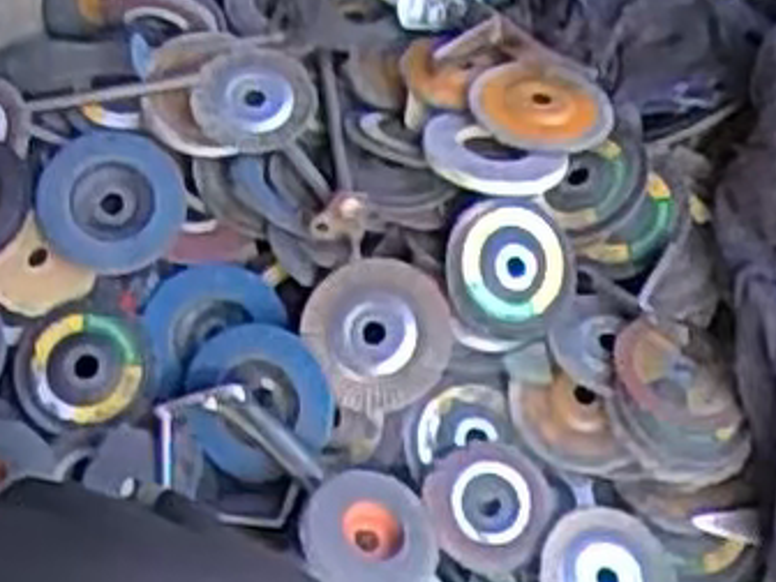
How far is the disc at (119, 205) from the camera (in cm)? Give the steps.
Edge pixels: (34, 203), (186, 203)
Real span: about 10.2 cm
Apparent span = 186 - 34 = 152 px
Focal length: about 1540 px
Depth = focal length * real span / apparent span = 1540 * 10.2 / 152 = 103.3 cm
